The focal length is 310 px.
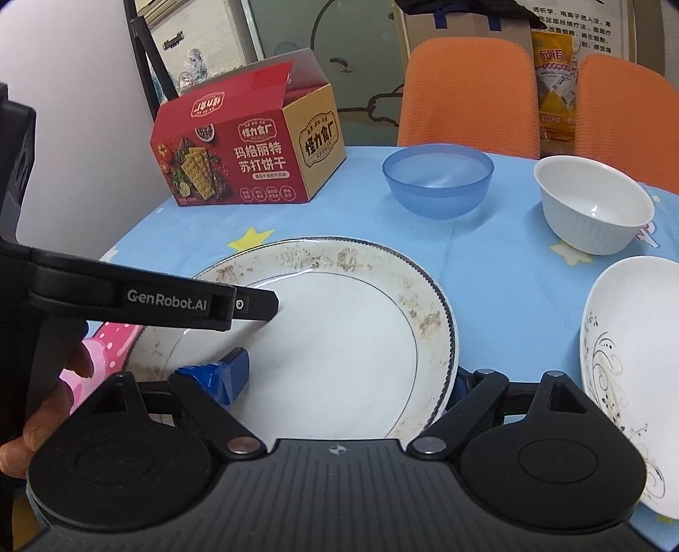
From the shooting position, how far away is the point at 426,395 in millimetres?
113

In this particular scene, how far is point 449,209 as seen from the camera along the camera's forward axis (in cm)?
24.6

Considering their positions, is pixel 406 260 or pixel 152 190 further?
pixel 152 190

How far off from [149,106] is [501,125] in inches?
31.85

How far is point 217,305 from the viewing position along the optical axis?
121mm

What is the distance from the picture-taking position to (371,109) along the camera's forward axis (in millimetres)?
1340

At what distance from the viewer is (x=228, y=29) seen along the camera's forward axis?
1.27 m

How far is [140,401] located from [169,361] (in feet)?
0.31

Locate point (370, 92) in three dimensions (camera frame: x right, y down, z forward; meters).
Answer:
(0.143, -0.837, 1.275)

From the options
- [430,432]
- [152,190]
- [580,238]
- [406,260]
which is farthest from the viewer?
[152,190]

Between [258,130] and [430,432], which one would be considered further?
[258,130]

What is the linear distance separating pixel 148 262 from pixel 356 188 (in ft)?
0.85

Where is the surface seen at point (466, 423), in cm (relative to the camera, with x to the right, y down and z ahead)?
(2.9, 3.4, 6.4)

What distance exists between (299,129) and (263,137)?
3.8cm

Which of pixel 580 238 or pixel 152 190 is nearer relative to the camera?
pixel 580 238

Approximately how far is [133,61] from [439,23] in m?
0.89

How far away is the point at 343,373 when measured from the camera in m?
0.14

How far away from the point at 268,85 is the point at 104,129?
44.7 cm

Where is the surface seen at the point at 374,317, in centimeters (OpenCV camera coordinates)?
(1.8, 2.1, 15.8)

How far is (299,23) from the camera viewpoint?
1137 mm

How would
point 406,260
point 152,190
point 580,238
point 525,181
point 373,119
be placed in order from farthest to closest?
1. point 373,119
2. point 152,190
3. point 525,181
4. point 580,238
5. point 406,260

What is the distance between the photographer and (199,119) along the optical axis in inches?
12.41

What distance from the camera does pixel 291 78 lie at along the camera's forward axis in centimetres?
33.7
